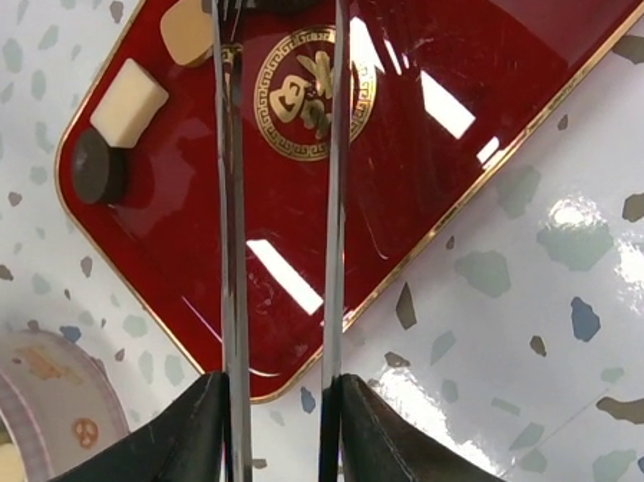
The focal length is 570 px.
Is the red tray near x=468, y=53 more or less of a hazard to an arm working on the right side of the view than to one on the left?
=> more
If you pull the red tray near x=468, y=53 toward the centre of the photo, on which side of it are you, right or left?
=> left
